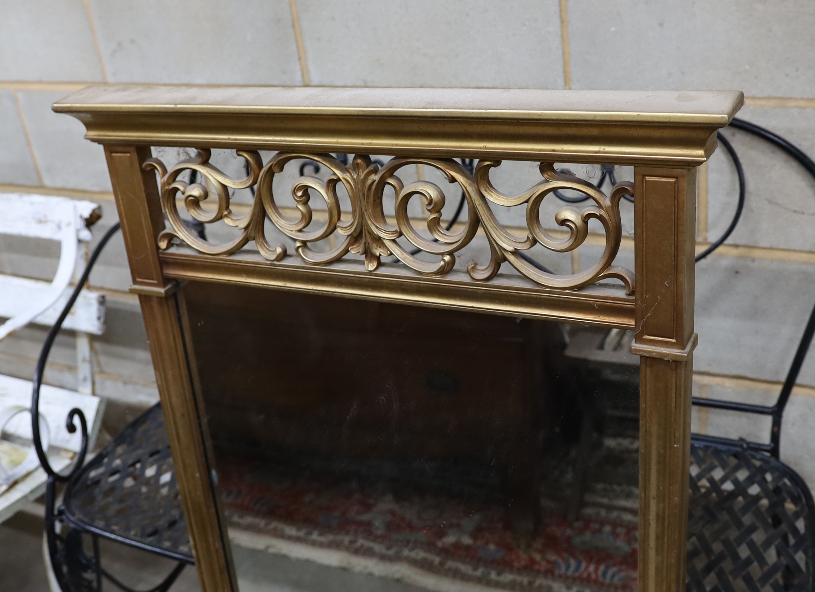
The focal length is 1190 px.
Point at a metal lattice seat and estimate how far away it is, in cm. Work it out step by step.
Pixel: (133, 491)
Edges: (123, 431), (142, 548)
Apparent size = √((142 − 123)² + (548 − 431)²) = 119 px
Physical size ≈ 18.5 cm
Depth = focal length × physical size / apparent size = 1190 × 18.5 / 119 = 185.0 cm
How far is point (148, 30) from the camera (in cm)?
194.5
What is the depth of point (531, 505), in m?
1.350
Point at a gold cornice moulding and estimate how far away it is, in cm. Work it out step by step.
Pixel: (415, 119)
Edges: (58, 109), (723, 124)
Apparent size = √((723 − 58)² + (124 − 109)²) = 665 px
Physical size ≈ 67.3 cm
Depth = focal length × physical size / apparent size = 1190 × 67.3 / 665 = 120.4 cm
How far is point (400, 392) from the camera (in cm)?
137.4
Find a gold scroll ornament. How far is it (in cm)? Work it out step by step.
Pixel: (381, 230)
Edges: (164, 197), (621, 234)
Apparent size = √((621 − 164)² + (234 − 197)²) = 458 px
Physical size ≈ 48.9 cm
Depth = focal length × physical size / apparent size = 1190 × 48.9 / 458 = 127.1 cm
